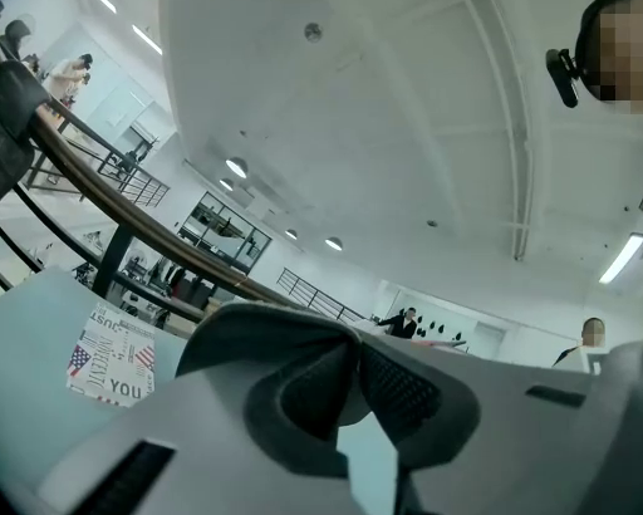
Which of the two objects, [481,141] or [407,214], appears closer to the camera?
[481,141]

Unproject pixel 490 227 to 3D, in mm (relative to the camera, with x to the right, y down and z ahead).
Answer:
(3098, -499, 2634)

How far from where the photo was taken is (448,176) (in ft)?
7.734

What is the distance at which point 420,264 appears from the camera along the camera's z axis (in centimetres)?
392.5

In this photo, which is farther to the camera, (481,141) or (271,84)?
(271,84)

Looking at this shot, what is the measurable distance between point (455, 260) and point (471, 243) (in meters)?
0.541

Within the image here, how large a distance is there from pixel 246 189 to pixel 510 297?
7369mm

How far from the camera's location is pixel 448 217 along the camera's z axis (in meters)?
3.103

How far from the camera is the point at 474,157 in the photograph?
183.2 cm

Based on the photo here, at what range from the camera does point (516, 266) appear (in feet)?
8.554

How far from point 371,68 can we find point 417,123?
93.2 cm

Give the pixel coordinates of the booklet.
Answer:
[112,358]

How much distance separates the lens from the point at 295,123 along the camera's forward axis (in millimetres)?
2992

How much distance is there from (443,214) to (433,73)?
2480 mm

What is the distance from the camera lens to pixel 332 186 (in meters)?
4.218

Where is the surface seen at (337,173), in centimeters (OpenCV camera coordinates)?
(30.2, -177.3, 376.5)

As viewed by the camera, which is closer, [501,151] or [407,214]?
[501,151]

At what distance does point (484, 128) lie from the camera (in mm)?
1430
